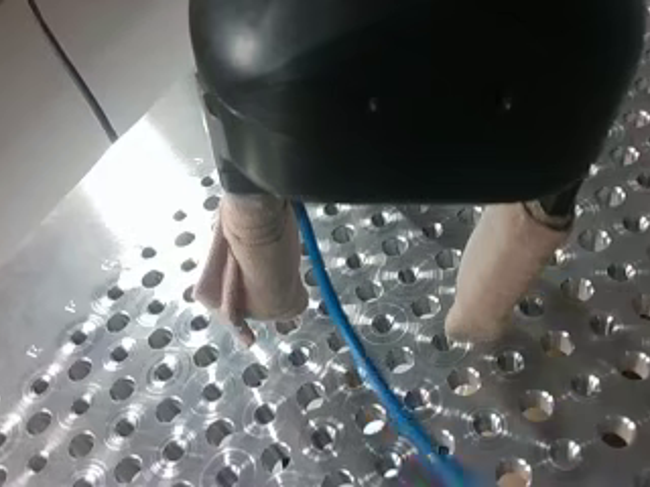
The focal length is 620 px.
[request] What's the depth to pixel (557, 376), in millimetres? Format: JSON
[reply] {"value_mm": 165}
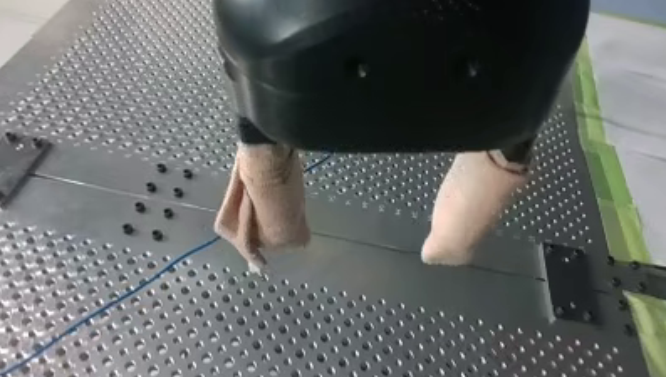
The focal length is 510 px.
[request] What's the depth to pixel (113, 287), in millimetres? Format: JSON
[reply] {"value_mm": 484}
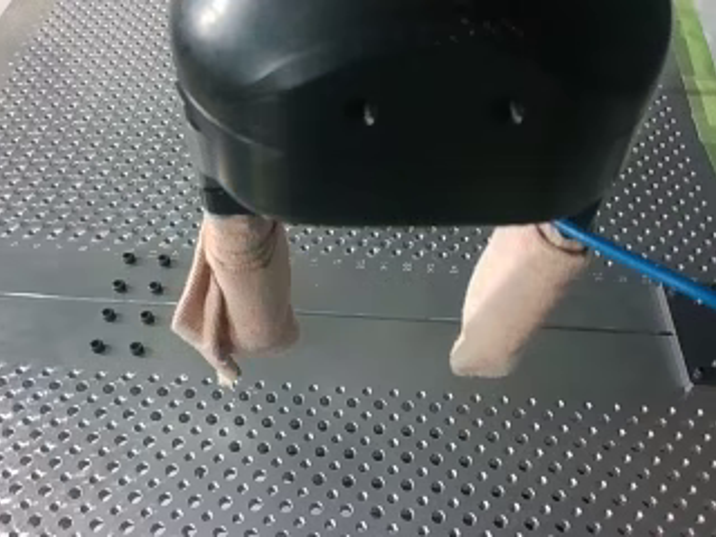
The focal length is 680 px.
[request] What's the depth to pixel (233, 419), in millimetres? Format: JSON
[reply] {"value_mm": 482}
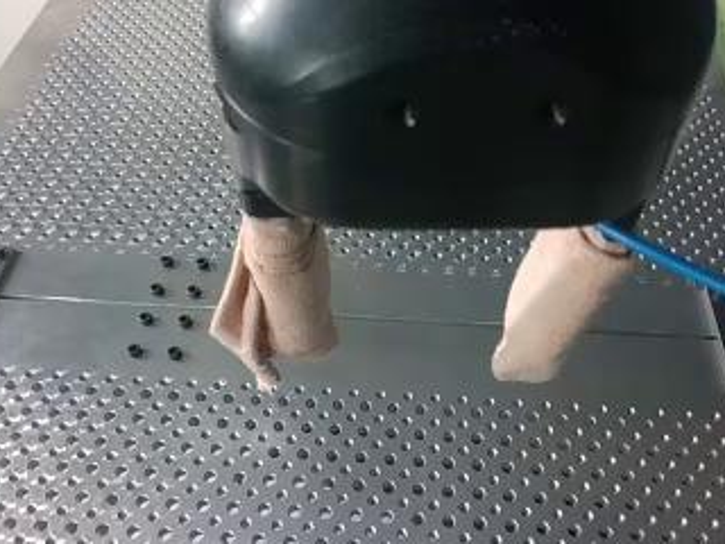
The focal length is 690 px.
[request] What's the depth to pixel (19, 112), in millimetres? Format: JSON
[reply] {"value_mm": 724}
